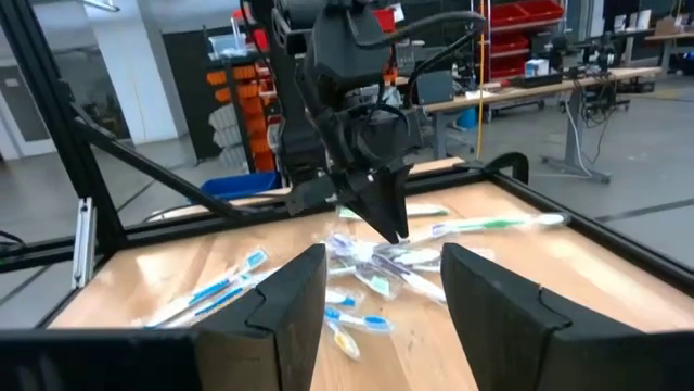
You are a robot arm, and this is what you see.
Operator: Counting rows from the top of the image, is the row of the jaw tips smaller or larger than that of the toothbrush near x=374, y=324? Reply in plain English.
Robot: The row number is smaller for the jaw tips.
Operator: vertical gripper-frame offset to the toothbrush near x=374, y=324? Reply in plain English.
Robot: A correction of 194 millimetres down.
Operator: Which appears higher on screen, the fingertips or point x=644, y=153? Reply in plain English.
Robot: In the picture, point x=644, y=153 appears higher than the fingertips.
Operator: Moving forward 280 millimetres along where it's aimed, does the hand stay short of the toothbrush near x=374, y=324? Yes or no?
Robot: no
